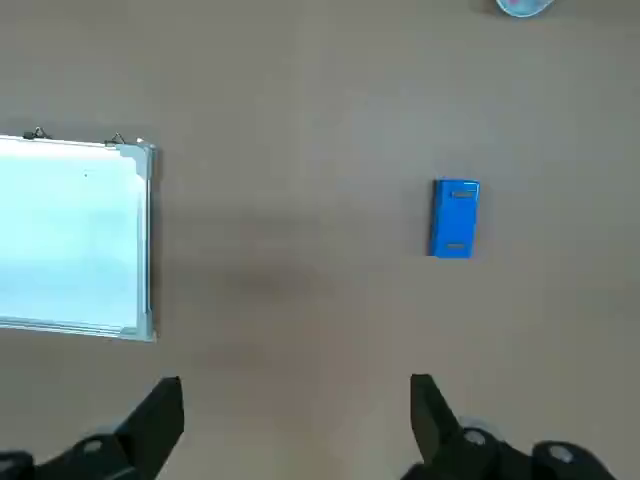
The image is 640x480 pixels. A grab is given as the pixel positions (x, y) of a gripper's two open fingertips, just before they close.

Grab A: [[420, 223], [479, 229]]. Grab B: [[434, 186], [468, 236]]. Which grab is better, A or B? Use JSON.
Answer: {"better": "A", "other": "too_narrow"}

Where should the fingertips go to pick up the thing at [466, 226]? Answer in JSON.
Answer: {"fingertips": [[425, 216], [477, 219]]}

